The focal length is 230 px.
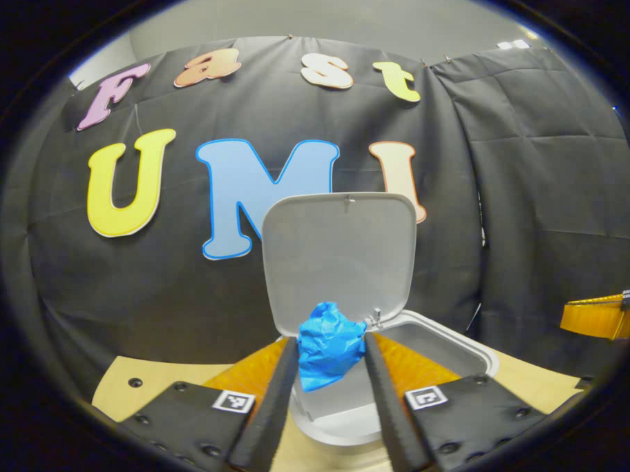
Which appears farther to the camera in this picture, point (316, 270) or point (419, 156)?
point (419, 156)

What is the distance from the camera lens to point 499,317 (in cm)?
53.0

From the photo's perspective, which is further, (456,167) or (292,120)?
(456,167)

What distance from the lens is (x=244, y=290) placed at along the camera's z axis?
0.558 metres

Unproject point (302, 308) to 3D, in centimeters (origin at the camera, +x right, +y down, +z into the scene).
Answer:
(-1.7, 10.5, 26.7)

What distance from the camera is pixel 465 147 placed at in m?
0.685

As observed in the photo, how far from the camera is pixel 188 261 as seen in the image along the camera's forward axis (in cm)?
51.4

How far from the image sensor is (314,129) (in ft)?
2.051

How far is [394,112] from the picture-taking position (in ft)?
2.392

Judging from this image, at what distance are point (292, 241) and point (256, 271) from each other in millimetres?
359

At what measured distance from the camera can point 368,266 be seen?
11.02 inches

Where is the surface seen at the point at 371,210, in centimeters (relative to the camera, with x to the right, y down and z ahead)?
(7.0, -3.7, 26.9)

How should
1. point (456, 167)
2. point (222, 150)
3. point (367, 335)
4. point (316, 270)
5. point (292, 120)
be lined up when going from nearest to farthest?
point (367, 335) → point (316, 270) → point (222, 150) → point (292, 120) → point (456, 167)

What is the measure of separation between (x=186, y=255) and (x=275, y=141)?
44.0 cm

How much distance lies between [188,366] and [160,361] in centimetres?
10.5

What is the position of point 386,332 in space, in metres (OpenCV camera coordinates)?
(0.105, 0.163, 0.288)

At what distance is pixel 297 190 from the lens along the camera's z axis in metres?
0.601

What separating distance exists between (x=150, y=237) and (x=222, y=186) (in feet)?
0.856

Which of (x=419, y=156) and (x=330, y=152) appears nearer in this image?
(x=330, y=152)

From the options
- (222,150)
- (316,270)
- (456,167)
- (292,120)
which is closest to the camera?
(316,270)

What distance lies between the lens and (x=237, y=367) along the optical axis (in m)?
0.092

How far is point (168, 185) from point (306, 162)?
0.404 m

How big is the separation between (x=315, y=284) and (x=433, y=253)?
2.113ft
